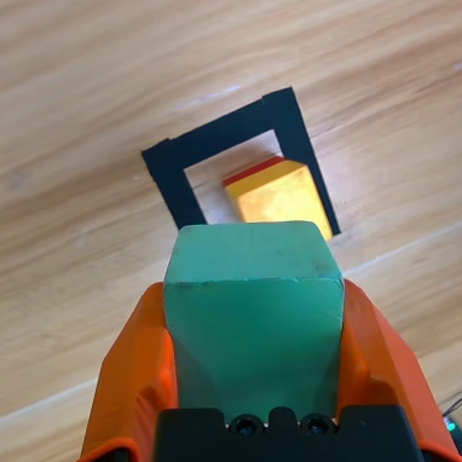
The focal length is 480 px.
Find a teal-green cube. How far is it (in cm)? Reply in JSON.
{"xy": [254, 290], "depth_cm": 11.2}
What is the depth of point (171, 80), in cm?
28.7
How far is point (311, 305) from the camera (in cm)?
11.3
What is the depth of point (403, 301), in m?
0.348
